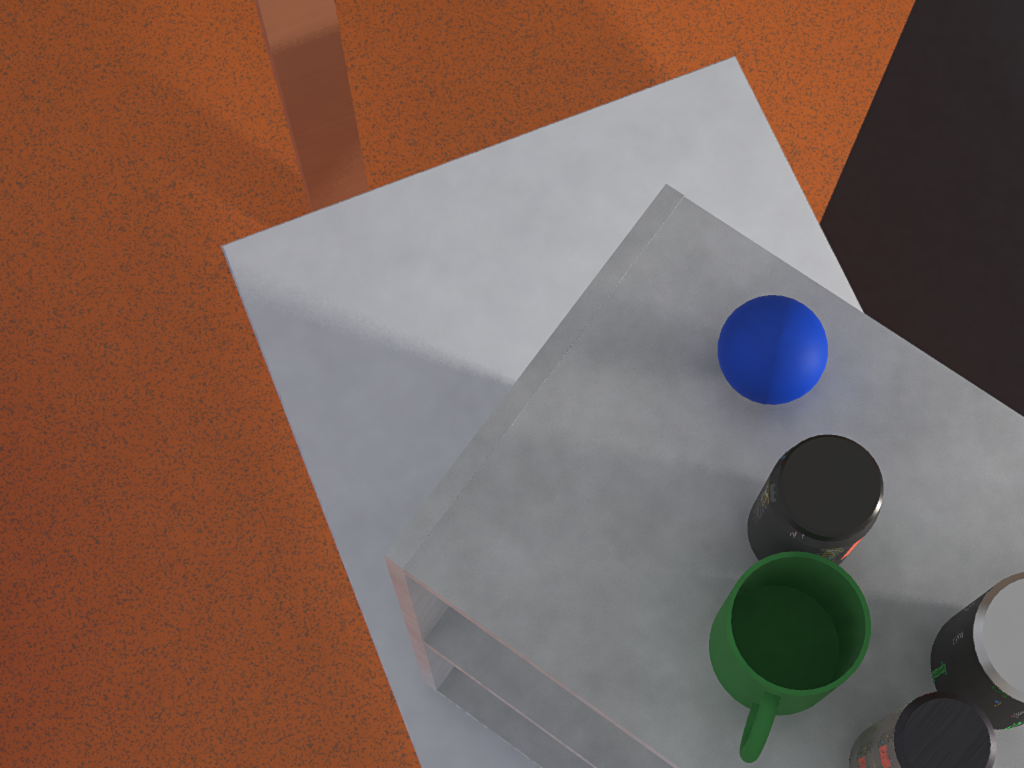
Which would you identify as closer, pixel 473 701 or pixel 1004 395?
pixel 473 701

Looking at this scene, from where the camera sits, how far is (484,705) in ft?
5.108

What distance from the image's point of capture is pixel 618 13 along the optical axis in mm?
2744

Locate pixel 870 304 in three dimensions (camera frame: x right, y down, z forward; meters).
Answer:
(0.483, -0.107, 2.348)

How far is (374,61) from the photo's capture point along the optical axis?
106.99 inches

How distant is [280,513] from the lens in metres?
2.495

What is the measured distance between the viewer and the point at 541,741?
60.92 inches

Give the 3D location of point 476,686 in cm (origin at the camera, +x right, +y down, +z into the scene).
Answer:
(-3.2, 27.1, 156.2)

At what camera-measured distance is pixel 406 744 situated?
239.5 centimetres

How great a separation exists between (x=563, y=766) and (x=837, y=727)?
0.545 metres

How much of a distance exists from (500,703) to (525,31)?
4.741 feet

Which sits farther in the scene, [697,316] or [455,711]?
[455,711]

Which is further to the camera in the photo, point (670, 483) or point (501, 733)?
point (501, 733)

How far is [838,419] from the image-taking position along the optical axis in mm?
1092

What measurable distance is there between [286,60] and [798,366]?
3.719 ft

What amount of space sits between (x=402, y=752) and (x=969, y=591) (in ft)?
4.758

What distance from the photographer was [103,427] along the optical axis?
2533mm
